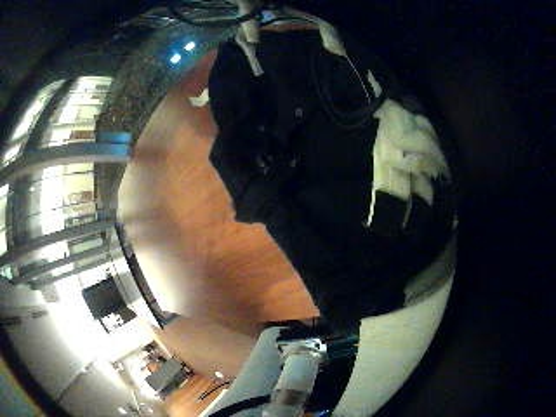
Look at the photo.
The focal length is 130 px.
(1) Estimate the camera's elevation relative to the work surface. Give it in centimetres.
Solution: 17.8
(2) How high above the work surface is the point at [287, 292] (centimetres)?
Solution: 0.0
